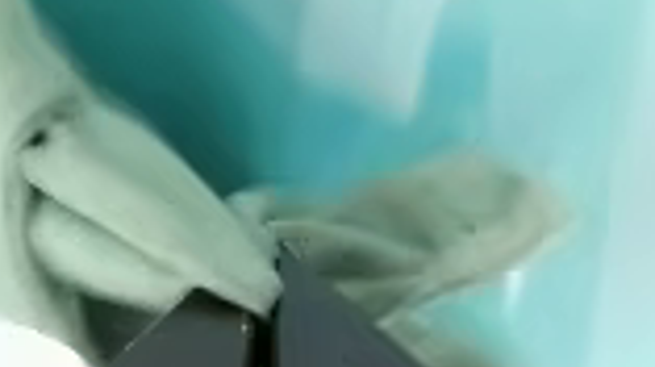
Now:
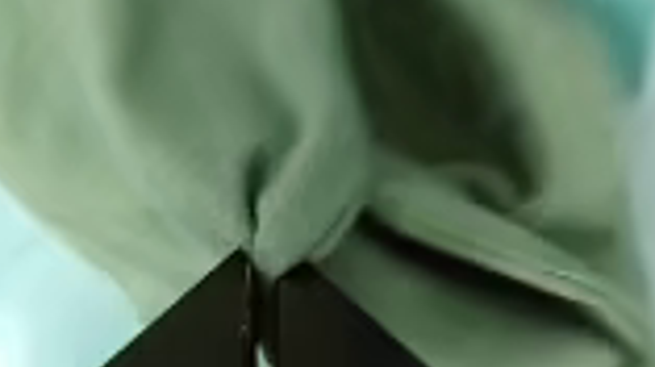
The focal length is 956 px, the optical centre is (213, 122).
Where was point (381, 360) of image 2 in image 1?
on the gripper
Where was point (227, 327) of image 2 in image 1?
on the gripper
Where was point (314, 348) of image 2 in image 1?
on the gripper
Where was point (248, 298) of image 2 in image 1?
on the gripper
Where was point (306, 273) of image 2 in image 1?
on the gripper
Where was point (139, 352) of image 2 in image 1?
on the gripper
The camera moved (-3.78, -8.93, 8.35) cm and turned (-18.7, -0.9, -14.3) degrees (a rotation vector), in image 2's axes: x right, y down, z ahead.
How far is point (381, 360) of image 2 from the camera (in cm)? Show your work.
Match in image 1: it moves with the camera, so can't triangulate
Estimated depth: about 11.7 cm
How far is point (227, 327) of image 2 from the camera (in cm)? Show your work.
Match in image 1: it moves with the camera, so can't triangulate
Estimated depth: about 13.0 cm
